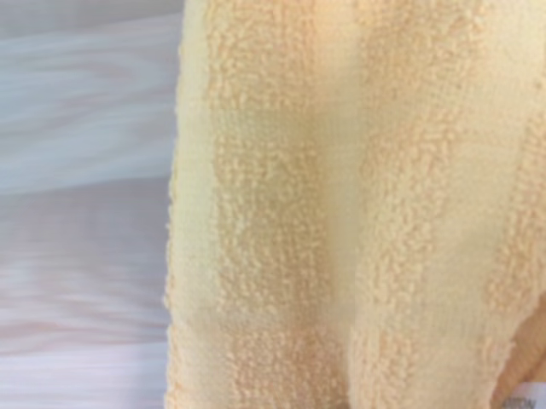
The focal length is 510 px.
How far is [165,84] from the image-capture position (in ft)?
0.49

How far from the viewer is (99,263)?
149mm

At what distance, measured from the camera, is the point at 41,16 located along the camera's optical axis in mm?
154

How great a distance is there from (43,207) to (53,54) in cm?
4.6

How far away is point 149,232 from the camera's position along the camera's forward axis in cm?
14.8

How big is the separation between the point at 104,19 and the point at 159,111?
3.2cm

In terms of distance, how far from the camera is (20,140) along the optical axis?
0.500 feet

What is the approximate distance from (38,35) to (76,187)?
47mm

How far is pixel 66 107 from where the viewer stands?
152 millimetres

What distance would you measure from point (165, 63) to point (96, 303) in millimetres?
73

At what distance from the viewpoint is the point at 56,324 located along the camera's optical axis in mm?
149

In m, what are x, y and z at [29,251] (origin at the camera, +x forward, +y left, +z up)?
(0.151, 0.073, -0.013)

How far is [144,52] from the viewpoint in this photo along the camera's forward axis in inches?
5.95

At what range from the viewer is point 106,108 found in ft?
0.50

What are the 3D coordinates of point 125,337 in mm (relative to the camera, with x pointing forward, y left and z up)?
(147, 44, -37)

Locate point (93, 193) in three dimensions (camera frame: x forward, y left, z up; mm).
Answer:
(150, 55, 4)
